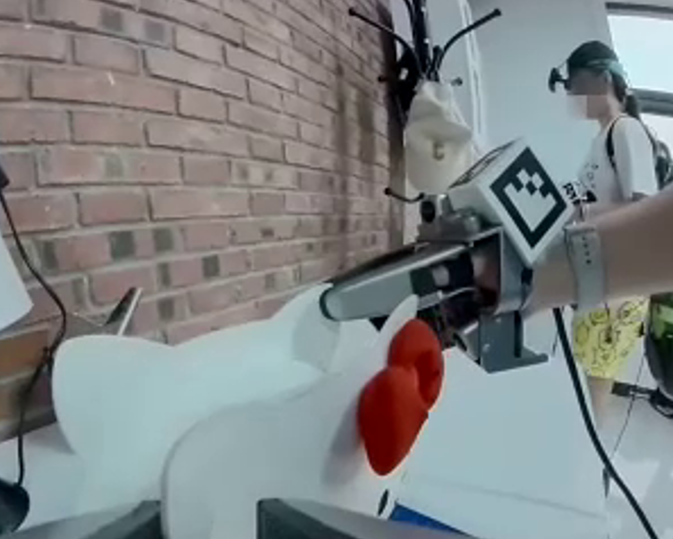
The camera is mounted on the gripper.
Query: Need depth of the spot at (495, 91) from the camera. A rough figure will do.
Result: The z-distance from the camera to the spot at (495, 91) is 2127mm.
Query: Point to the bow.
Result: (402, 397)
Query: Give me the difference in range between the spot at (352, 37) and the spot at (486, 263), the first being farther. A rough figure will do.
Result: The depth gap between the spot at (486, 263) and the farther spot at (352, 37) is 862mm.
